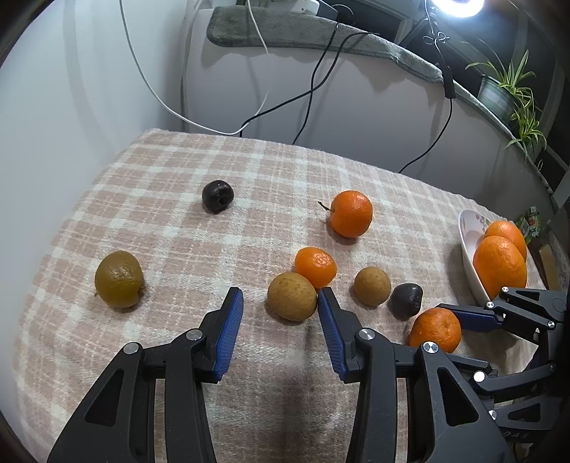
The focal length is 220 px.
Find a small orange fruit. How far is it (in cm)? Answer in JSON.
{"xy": [313, 263], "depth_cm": 13.2}
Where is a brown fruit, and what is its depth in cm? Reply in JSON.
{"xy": [119, 280], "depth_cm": 9.4}
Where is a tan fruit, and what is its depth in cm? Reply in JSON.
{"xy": [373, 286], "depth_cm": 12.7}
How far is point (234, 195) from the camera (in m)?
0.18
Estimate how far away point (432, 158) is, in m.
0.40
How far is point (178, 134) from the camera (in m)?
0.23
